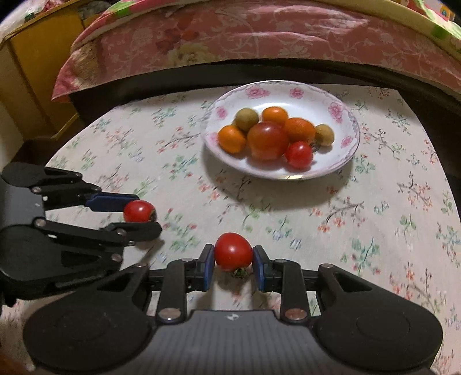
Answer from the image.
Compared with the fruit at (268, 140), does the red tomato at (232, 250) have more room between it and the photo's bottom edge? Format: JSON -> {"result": "no"}
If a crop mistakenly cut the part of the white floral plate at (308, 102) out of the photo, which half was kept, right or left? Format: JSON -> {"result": "left"}
